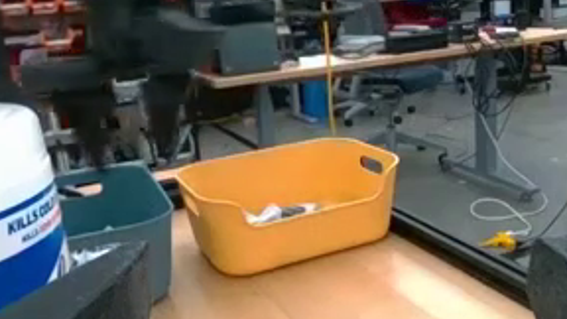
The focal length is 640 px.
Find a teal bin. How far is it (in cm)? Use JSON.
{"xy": [117, 209], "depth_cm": 68.1}
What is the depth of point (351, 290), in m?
0.534
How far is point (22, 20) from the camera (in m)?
2.138
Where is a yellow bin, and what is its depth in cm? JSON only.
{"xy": [284, 199], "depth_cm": 70.7}
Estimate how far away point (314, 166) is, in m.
0.709
